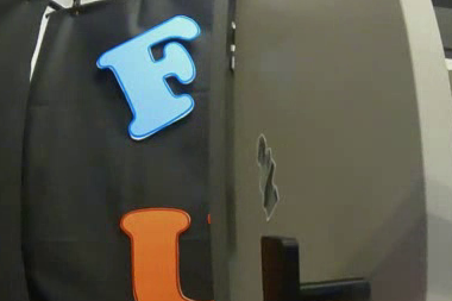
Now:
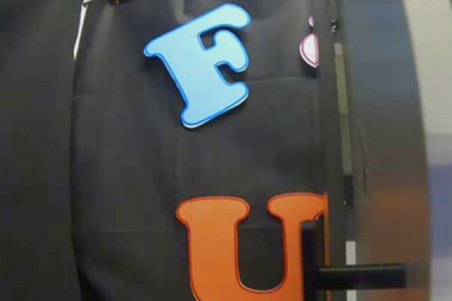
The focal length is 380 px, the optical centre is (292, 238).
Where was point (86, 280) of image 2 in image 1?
[36, 287]
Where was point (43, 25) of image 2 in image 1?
[2, 37]
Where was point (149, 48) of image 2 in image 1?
[101, 60]
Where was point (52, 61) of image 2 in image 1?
[10, 72]
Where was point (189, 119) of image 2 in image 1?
[136, 131]
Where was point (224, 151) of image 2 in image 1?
[168, 163]
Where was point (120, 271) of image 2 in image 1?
[68, 279]
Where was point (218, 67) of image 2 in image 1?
[166, 79]
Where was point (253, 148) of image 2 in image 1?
[196, 159]
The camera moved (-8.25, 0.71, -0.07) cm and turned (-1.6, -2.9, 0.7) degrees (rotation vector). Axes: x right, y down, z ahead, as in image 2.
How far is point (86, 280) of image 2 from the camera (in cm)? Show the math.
In image 1: (36, 287)
Lens distortion: too large to triangulate
Depth by eye ~ 73.7 cm
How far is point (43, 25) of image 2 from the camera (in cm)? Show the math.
In image 1: (2, 37)
Lens distortion: too large to triangulate
Depth by eye ~ 57.4 cm
